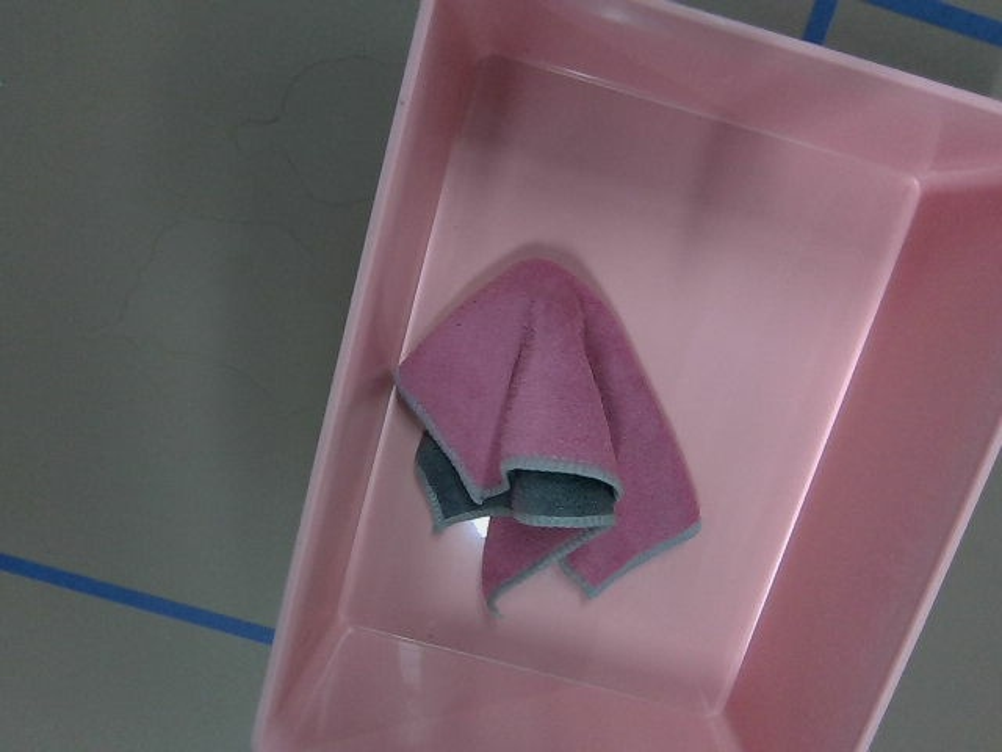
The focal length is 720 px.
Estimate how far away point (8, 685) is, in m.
0.409
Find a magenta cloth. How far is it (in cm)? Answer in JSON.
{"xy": [526, 383], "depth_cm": 31.1}
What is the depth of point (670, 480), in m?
0.363
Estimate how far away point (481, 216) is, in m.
0.349
